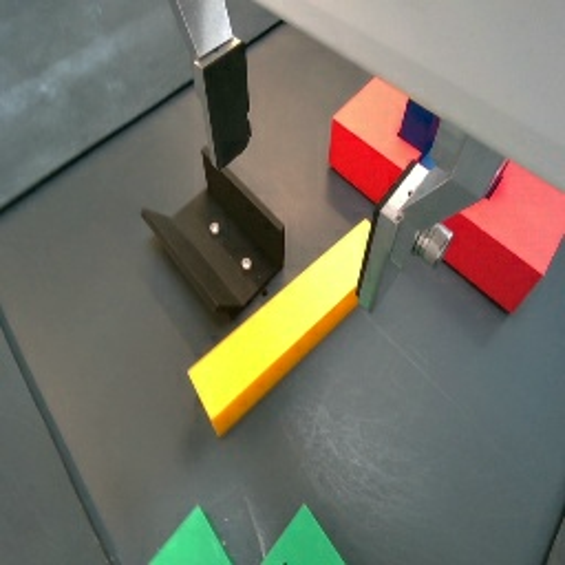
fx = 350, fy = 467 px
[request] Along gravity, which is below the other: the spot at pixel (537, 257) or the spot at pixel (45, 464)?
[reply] the spot at pixel (45, 464)
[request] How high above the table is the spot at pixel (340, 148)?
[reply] 3.0 cm
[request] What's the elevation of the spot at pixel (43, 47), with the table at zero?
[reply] 7.4 cm
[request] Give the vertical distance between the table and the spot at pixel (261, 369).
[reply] 3.7 cm
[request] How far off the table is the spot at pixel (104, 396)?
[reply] 0.0 cm
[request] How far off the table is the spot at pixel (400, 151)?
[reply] 5.4 cm
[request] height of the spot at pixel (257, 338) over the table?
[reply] 3.7 cm
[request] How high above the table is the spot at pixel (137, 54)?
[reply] 4.2 cm
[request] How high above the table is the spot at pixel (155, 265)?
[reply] 0.0 cm
